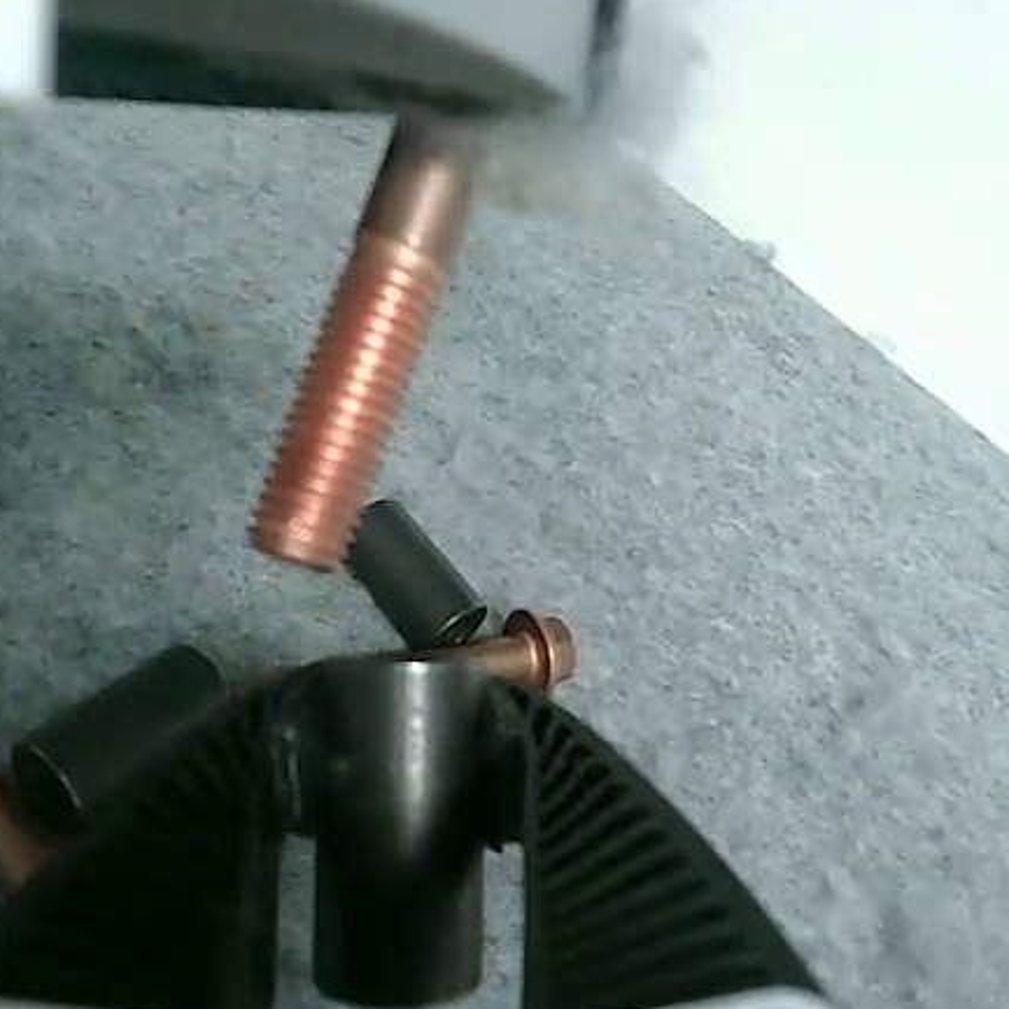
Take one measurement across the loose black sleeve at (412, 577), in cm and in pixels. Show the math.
Real size ≈ 1.8 cm
Edge pixels: (379, 606), (441, 553)
Size in the image = √((441 − 379)² + (606 − 553)²) = 82 px
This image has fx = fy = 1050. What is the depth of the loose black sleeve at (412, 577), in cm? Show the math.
Depth = focal length × real size / size in the image = 1050 × 1.8 / 82 = 23.0 cm
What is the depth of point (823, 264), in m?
0.44
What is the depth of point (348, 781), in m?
0.11
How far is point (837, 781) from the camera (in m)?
0.25
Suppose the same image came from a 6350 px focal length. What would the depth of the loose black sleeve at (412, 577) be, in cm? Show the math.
Depth = focal length × real size / size in the image = 6350 × 1.8 / 82 = 139.4 cm
